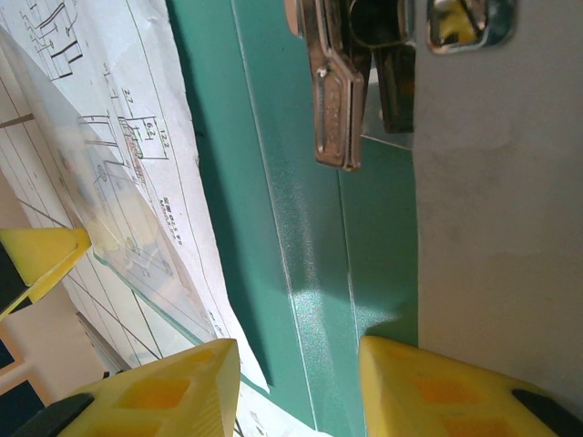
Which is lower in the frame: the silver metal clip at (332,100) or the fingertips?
The fingertips.
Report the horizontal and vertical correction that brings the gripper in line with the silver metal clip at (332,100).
5 millimetres to the right, then 64 millimetres up.
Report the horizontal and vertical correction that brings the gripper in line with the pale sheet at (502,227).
30 millimetres to the right, then 48 millimetres up.
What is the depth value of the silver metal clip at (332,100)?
60 millimetres.
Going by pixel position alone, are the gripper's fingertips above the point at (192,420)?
Yes.
